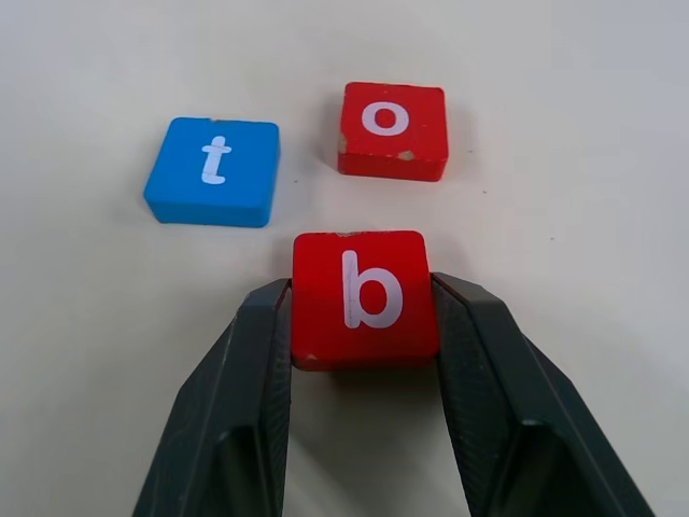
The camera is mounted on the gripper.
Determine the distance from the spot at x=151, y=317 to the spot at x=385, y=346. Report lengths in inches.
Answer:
2.1 in
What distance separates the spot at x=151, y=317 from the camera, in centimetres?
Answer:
9.8 cm
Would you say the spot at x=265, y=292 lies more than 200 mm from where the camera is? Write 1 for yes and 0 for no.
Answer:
0
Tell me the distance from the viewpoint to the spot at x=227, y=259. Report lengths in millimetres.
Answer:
107 mm
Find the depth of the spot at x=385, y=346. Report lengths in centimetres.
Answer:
8.8 cm
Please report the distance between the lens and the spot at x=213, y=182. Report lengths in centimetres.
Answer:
10.8 cm
